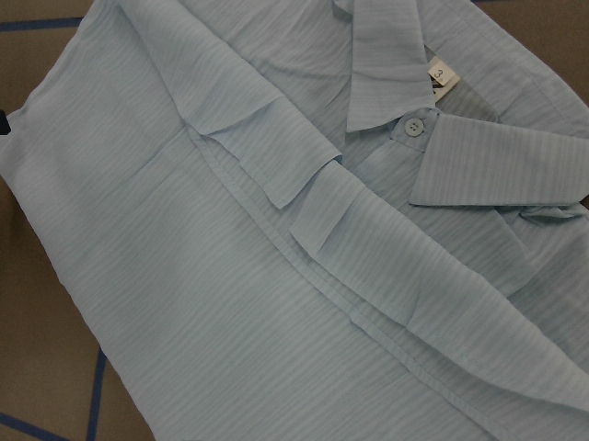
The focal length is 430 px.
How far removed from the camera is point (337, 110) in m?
0.32

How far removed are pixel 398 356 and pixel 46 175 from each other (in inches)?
13.71

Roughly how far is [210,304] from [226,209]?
3.00 inches

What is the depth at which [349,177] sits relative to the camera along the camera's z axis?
294 mm

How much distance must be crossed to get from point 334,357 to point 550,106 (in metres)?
0.22

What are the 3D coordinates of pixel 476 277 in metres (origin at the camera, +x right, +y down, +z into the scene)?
(0.109, 0.035, 0.257)

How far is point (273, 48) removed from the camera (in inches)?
13.05

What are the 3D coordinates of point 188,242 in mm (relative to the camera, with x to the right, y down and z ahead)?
(-87, 19, 347)

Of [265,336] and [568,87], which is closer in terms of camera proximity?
[568,87]

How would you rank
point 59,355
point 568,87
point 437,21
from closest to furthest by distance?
point 568,87 < point 437,21 < point 59,355

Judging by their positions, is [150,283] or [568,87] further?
[150,283]

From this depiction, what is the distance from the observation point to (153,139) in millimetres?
360

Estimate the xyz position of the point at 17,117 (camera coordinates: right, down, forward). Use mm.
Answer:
(-263, -97, 402)

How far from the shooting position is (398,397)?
284mm

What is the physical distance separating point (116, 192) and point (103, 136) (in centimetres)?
5.3

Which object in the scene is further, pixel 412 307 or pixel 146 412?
pixel 146 412

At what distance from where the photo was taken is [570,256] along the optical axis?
26.2cm

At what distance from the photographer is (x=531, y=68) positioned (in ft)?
0.90

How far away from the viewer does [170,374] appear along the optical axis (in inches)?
13.42

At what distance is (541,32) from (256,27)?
0.667ft

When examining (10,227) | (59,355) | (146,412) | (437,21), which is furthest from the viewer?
(10,227)

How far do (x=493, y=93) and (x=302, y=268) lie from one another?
177 millimetres

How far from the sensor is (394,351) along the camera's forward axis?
0.29 metres
